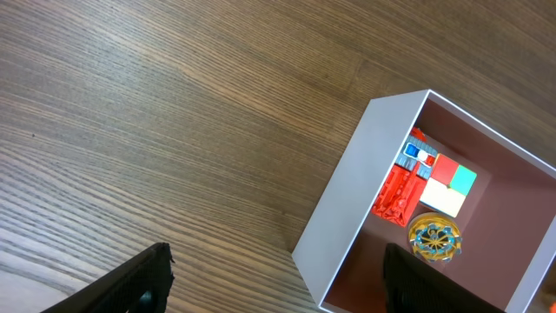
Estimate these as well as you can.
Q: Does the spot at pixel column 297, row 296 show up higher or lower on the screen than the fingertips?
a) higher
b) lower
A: b)
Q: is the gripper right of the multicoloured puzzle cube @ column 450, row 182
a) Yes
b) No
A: b)
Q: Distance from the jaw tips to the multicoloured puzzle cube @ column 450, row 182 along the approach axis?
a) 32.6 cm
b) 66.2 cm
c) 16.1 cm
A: c)
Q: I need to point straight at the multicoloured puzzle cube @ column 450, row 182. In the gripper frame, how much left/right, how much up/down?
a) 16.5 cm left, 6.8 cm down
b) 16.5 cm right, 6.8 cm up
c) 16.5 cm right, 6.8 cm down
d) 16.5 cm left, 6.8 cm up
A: c)
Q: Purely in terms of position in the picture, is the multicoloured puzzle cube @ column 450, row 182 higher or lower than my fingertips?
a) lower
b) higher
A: b)
